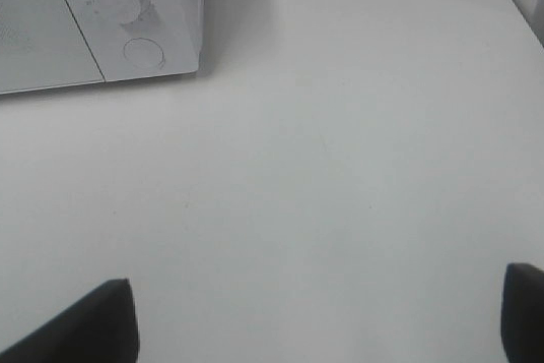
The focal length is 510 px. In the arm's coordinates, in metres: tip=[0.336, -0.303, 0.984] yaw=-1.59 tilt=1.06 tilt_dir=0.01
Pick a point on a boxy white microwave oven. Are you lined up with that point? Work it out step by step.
Boxy white microwave oven: pixel (48, 19)
Spot straight below the gripper: below the picture
Gap right in the picture ≈ -0.225 m
Gap up in the picture ≈ 0.333 m
Picture right, in the arm's axes = (cos(yaw), sin(yaw)) = (cos(-1.59), sin(-1.59)) = (-0.019, -1.000)
Picture up, in the arm's axes = (-sin(yaw), cos(yaw)) = (1.000, -0.019)
Move = gap right * picture right + gap up * picture up = -0.225 * (-0.019, -1.000) + 0.333 * (1.000, -0.019) = (0.337, 0.219) m
Goal = tip + move = (0.336, -0.303) + (0.337, 0.219) = (0.673, -0.084) m
Distance to move = sqrt(0.337^2 + 0.219^2) = 0.402 m
Lined up (within 0.02 m)? 0.402 >= 0.02, so no
